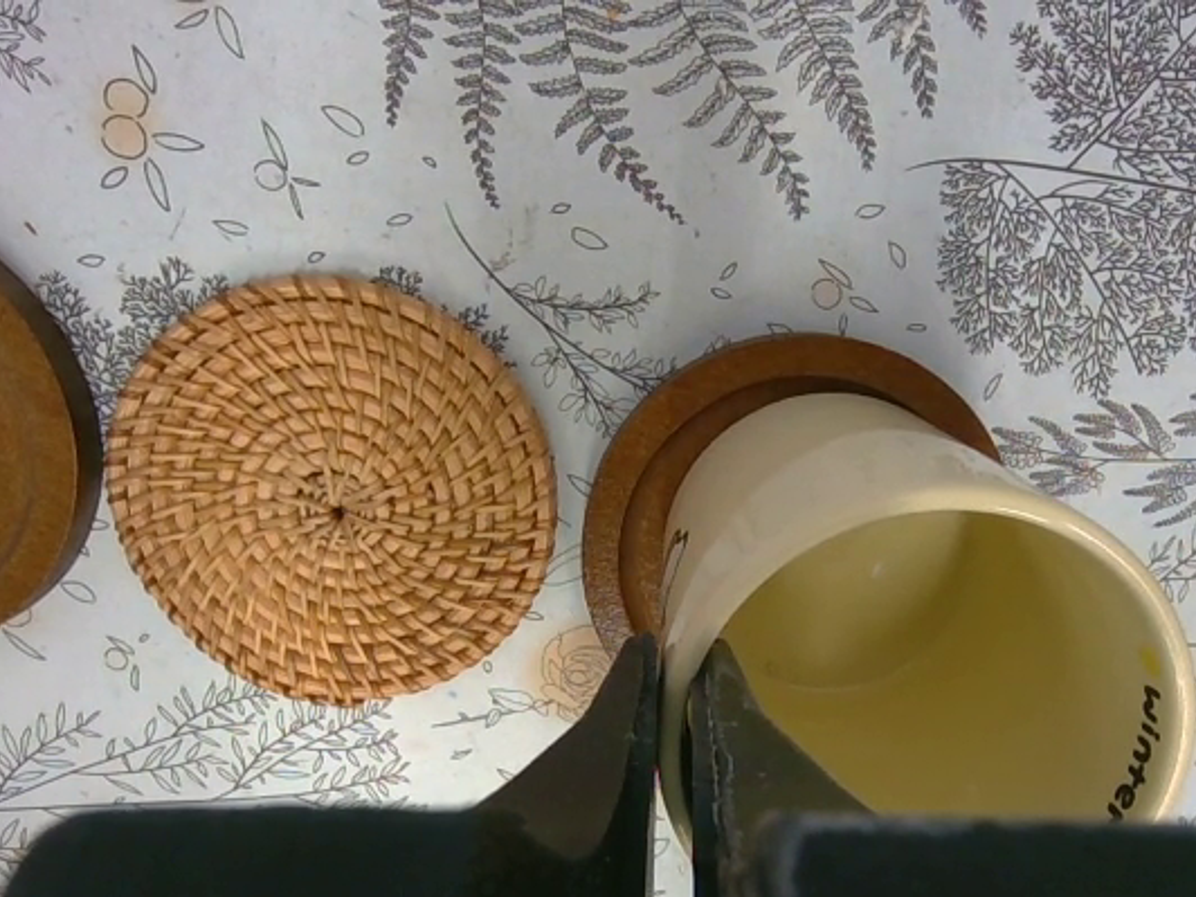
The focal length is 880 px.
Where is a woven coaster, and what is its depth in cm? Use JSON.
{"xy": [331, 473], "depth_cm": 21.2}
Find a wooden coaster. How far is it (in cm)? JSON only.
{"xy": [722, 387], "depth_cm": 20.7}
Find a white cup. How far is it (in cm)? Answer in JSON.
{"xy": [952, 639], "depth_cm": 21.4}
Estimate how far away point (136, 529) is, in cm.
21.1
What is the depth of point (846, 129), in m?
0.204
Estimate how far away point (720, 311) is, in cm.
21.3
